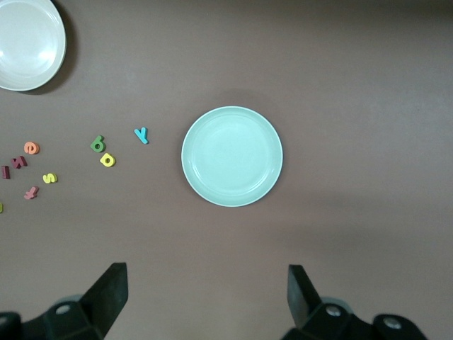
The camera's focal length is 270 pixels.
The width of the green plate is 201 mm.
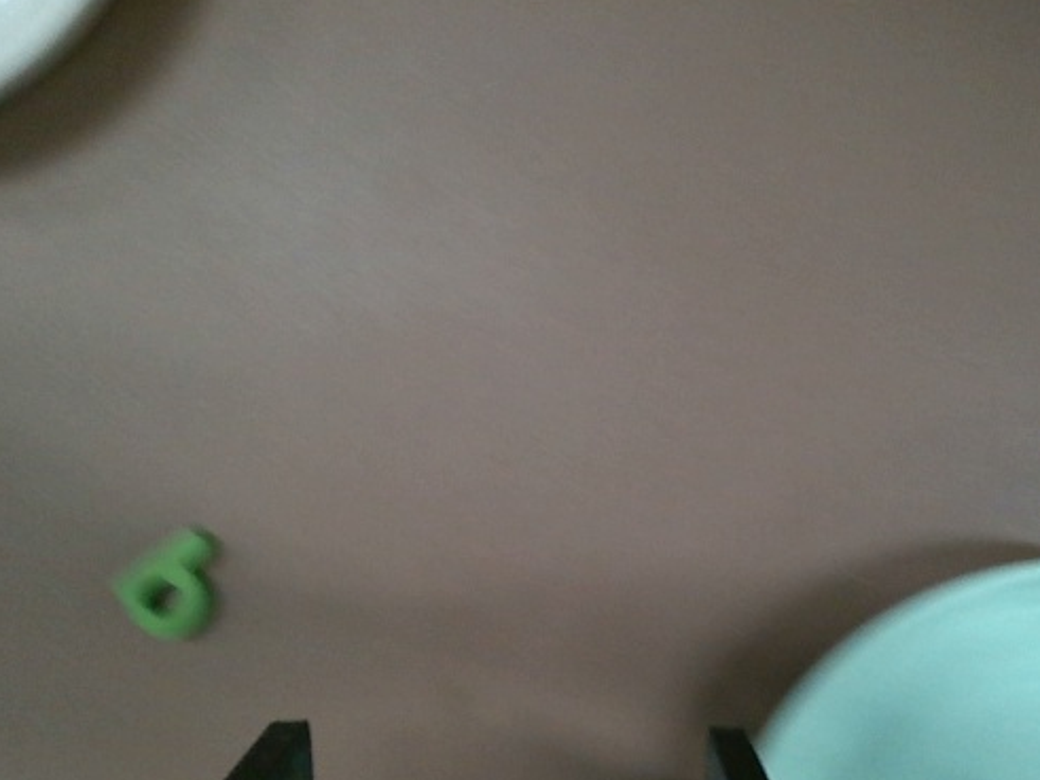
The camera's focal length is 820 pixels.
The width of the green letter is 28 mm.
